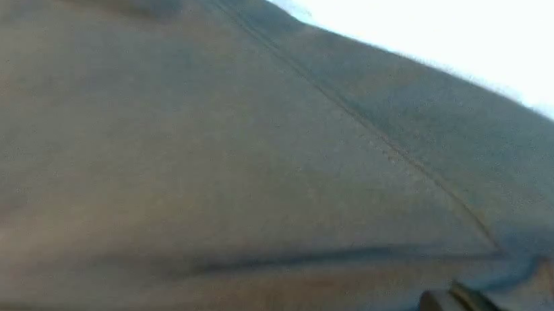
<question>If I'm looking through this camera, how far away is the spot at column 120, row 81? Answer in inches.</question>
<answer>I'd estimate 8.8 in.</answer>
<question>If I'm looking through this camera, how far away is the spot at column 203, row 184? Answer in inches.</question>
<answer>I'd estimate 8.3 in.</answer>
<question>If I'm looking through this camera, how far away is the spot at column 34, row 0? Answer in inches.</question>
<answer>I'd estimate 9.1 in.</answer>
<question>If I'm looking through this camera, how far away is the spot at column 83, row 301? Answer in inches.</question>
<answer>I'd estimate 8.5 in.</answer>
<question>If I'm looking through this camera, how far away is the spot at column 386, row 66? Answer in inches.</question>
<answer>I'd estimate 8.3 in.</answer>
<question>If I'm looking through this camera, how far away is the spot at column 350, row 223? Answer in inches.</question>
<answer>I'd estimate 7.9 in.</answer>
